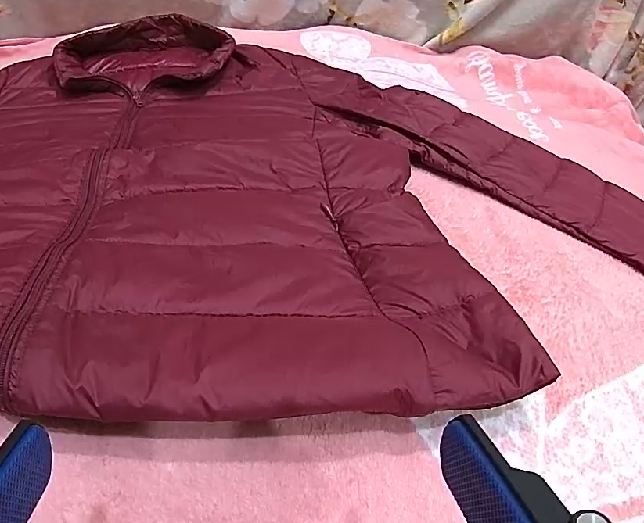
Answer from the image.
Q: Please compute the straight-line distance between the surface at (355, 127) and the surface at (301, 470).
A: about 35.4 cm
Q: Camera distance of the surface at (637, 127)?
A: about 70.4 cm
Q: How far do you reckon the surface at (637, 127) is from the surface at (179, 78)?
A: about 74.8 cm
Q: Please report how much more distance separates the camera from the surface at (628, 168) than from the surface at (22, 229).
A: about 29.8 cm
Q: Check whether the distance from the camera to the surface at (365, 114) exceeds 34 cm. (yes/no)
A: yes
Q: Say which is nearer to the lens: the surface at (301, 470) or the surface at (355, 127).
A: the surface at (301, 470)
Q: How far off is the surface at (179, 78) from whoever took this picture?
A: about 48.9 cm
